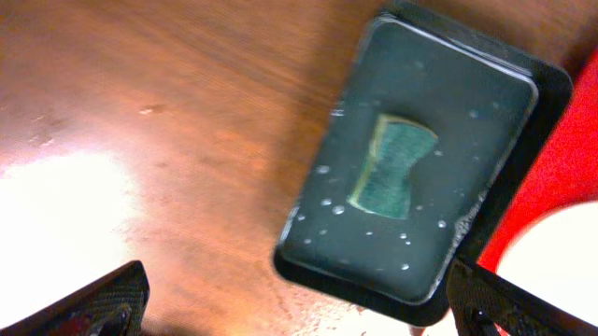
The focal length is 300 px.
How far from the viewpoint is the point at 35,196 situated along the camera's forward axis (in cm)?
32.3

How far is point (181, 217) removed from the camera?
0.327m

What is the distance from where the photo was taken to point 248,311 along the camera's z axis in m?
0.350

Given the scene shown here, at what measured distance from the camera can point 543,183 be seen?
0.313m

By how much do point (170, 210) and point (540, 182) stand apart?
0.391m

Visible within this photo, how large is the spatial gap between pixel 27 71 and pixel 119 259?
0.212 metres

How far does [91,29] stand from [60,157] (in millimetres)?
134

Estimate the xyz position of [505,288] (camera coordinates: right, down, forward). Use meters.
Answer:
(0.049, 0.028, 0.071)

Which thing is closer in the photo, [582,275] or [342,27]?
[342,27]

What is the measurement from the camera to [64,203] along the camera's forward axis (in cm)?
32.4

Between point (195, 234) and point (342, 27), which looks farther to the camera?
point (195, 234)

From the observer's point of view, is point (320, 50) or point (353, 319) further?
point (353, 319)

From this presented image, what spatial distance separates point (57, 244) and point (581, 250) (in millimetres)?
574

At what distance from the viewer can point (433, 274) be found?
33.4cm

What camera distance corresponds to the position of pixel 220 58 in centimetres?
29.4

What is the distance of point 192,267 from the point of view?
0.339 m

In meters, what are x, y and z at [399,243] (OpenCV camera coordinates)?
(0.107, 0.080, 0.326)

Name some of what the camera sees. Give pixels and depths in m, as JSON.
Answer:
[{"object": "wet black tray", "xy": [467, 85], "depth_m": 0.292}]
